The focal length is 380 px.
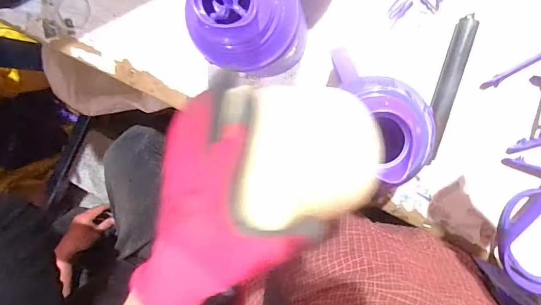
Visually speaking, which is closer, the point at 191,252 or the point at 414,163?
the point at 191,252

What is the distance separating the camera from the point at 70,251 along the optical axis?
0.94 meters

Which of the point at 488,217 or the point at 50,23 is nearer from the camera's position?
the point at 488,217

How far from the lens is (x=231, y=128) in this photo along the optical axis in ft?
0.91

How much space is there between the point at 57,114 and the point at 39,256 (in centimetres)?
82.5

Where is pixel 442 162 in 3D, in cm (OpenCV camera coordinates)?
(28.8, 1.5, 61.9)

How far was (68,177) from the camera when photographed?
1286 mm

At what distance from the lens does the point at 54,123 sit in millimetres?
1345

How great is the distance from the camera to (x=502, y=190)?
0.61 metres

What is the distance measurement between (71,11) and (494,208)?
31.63 inches

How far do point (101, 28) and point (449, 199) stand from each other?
0.68 meters

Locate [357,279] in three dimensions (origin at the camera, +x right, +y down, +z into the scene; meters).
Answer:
(0.101, 0.144, 0.440)

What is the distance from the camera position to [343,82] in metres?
0.49

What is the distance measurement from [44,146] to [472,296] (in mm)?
1365

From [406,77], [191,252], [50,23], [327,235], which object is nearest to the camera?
[191,252]

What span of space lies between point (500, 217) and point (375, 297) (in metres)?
0.34

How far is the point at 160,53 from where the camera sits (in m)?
0.69

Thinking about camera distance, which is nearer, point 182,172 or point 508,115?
point 182,172

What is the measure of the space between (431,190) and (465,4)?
0.31 metres

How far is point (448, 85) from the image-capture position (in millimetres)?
578

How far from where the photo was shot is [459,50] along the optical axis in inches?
22.22

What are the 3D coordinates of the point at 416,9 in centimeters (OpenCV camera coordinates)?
(23.8, -23.2, 59.0)

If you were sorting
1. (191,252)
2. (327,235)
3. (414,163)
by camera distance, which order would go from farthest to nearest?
(327,235)
(414,163)
(191,252)
